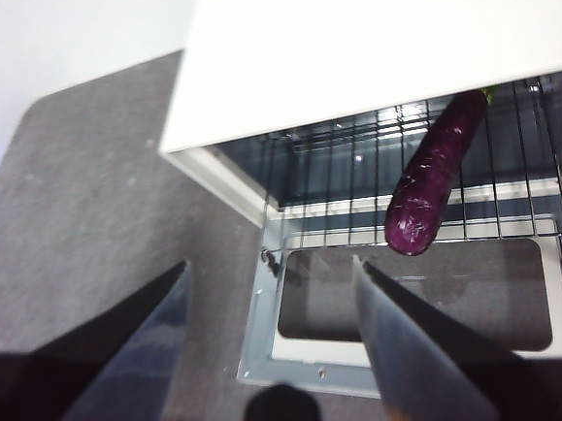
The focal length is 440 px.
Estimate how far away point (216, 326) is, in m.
0.488
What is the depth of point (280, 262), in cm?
48.4
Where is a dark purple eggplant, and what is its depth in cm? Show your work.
Position in the image: (420, 193)
Endpoints: (412, 159), (454, 176)
Size in the image = sqrt((454 - 412)^2 + (176 - 159)^2) = 45 px
True size: about 3.2 cm
Depth = focal length * true size / size in the image = 440 * 3.2 / 45 = 31.3 cm
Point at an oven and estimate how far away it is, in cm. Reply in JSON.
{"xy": [306, 154], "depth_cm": 49.9}
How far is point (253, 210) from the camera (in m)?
0.443
